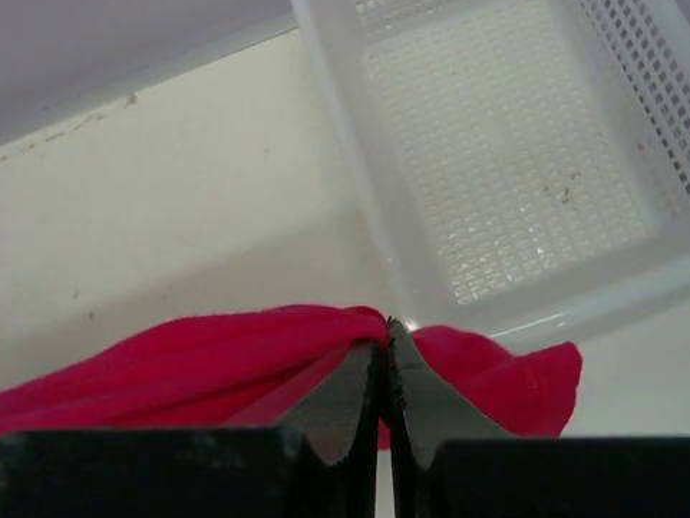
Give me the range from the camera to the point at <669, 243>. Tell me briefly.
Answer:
Somewhere near 43.7 centimetres.
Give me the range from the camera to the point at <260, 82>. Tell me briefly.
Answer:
Somewhere near 56.0 centimetres.
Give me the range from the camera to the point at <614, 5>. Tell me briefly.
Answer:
Somewhere near 44.0 centimetres.
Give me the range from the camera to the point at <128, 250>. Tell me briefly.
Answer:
Somewhere near 54.4 centimetres.
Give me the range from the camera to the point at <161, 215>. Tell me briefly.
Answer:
Somewhere near 54.6 centimetres.
